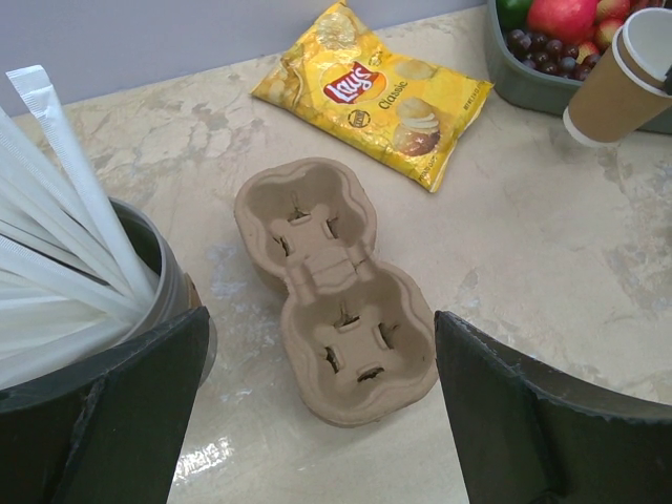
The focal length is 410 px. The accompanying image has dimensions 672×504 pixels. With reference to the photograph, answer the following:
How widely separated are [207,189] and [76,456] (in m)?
0.375

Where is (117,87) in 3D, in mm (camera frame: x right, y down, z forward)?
(-262, -194, 469)

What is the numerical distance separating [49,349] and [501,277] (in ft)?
1.205

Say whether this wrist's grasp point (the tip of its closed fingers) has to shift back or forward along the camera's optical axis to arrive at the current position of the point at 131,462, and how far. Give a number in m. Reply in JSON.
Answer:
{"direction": "back", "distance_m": 0.054}

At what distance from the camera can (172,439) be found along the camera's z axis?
0.384 ft

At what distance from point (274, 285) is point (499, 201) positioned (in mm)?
271

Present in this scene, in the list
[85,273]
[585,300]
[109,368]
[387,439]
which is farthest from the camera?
[585,300]

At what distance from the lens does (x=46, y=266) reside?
0.197 m

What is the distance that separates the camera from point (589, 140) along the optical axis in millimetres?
414

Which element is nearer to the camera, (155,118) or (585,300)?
(585,300)

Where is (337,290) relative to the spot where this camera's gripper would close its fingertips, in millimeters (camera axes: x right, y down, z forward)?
(4, 1, 155)

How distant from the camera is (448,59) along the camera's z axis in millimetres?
550

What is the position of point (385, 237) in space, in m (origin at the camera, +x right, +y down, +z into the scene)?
(0.044, -0.018, 0.416)

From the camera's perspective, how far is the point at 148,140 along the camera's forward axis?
444 mm

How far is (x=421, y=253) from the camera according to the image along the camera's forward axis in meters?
0.411

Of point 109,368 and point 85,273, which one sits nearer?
point 109,368

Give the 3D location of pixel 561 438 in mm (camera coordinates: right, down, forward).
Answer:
(36, 30, 66)

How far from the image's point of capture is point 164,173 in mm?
426

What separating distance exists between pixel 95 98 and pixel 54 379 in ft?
1.594

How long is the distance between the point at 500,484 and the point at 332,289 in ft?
0.712

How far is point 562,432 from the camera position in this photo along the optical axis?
0.216 feet

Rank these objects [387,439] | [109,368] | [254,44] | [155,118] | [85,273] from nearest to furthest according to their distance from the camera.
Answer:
[109,368]
[85,273]
[387,439]
[155,118]
[254,44]

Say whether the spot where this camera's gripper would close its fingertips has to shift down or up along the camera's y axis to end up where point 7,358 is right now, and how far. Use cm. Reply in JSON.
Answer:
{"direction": "down", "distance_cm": 2.3}

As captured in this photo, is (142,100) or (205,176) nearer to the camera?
(205,176)

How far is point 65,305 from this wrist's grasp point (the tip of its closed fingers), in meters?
0.150

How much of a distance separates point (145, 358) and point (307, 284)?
206mm

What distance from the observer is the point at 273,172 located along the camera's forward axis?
345 millimetres
